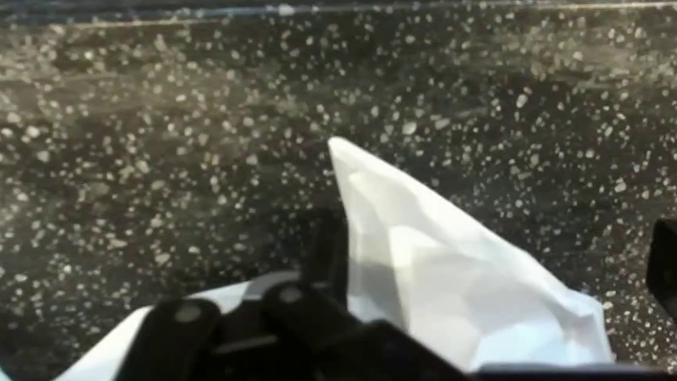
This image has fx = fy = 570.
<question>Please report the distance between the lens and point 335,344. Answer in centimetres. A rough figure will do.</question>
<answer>approx. 10 centimetres</answer>
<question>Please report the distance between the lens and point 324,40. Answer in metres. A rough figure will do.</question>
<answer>approx. 0.14 metres</answer>
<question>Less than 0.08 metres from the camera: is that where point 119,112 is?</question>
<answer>no</answer>
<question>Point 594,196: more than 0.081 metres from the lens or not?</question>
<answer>yes</answer>
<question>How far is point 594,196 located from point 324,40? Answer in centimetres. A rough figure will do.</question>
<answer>approx. 9 centimetres</answer>
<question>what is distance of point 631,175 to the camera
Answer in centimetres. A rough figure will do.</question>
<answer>approx. 16 centimetres</answer>
